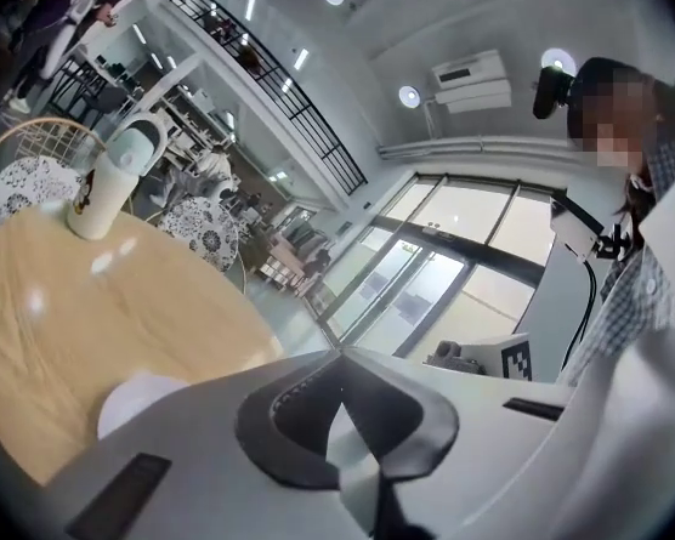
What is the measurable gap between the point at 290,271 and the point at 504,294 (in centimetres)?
327.2

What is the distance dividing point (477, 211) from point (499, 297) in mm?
1603

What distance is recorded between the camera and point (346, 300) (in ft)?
10.95

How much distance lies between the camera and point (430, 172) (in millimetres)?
3700

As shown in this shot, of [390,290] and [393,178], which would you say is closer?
[390,290]

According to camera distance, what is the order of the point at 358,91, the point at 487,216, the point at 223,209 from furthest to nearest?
the point at 358,91
the point at 487,216
the point at 223,209

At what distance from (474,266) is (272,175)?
5.58 m

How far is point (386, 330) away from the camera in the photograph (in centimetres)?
263.6

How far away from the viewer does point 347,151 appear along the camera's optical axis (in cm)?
407.0

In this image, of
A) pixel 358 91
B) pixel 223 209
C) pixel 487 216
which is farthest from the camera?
pixel 358 91

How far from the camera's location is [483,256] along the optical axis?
220.5cm

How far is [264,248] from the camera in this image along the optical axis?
297.5cm

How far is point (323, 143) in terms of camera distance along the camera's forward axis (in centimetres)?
382.3

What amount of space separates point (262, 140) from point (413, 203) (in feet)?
12.67

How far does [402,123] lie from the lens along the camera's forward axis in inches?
144.72

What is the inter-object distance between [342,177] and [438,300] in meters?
3.68

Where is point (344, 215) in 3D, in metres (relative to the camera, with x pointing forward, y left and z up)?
(4.226, -0.156, 1.301)

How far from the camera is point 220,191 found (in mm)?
1899

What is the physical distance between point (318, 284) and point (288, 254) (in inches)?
41.28

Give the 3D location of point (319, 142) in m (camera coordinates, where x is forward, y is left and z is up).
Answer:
(3.783, 0.432, 3.028)

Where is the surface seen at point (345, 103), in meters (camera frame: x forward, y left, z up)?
(3.472, -0.174, 4.037)

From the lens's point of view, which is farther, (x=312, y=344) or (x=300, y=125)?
(x=300, y=125)

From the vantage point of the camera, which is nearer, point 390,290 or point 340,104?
point 390,290
